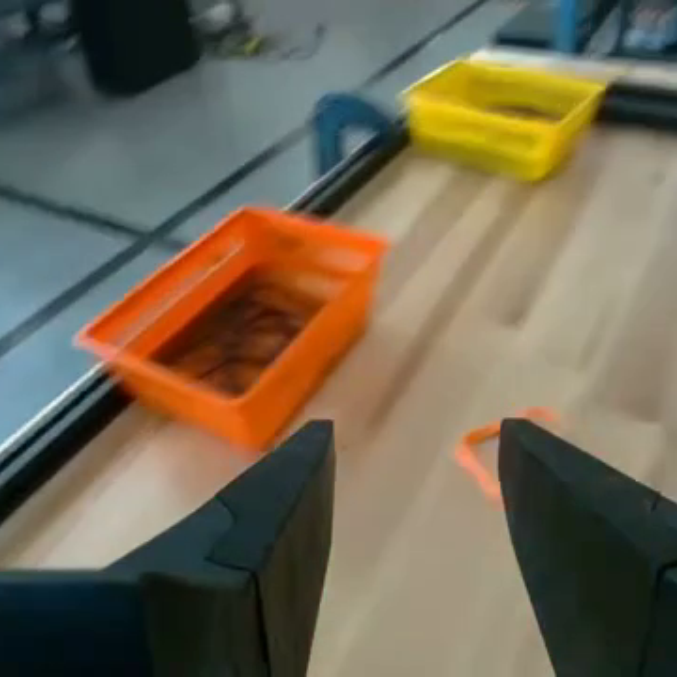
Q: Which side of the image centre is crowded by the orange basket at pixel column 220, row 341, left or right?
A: left
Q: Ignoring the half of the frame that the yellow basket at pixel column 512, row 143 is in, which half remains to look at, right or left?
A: left
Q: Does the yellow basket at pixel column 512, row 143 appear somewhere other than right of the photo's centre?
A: no
